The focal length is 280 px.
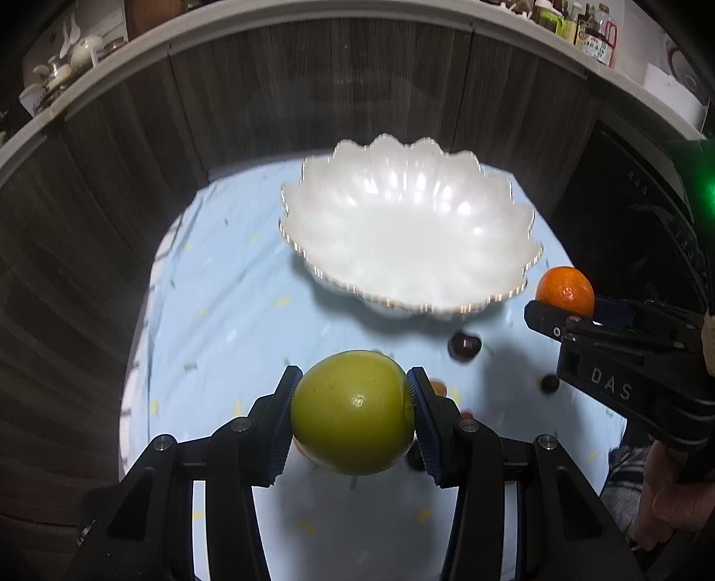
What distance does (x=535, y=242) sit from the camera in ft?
0.789

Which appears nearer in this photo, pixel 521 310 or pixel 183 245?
pixel 521 310

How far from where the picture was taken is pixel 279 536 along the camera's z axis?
0.518 ft

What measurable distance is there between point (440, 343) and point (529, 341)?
4.13 inches

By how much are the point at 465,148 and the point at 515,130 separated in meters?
0.149

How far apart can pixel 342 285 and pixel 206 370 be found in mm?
156

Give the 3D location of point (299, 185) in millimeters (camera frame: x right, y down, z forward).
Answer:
(-64, -137, 292)

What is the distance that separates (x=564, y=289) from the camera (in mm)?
131

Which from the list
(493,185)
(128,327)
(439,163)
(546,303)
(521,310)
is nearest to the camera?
(546,303)

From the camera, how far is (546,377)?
221 mm

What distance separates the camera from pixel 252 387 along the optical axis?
0.228 meters

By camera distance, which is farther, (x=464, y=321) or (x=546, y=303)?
(x=464, y=321)

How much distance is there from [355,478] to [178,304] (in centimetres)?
25.7

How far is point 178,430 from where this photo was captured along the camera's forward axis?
0.651 ft

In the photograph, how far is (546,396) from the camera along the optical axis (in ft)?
0.709

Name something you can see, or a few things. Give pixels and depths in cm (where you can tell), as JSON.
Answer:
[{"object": "green apple", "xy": [352, 411], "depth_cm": 7.9}, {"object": "black appliance", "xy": [625, 214]}, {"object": "dark cherry", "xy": [464, 345], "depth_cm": 23.2}, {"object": "white scalloped bowl", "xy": [411, 232], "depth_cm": 32.3}]

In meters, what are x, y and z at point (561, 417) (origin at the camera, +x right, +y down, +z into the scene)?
(0.209, 0.114, 0.202)

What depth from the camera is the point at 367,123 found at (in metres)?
0.495
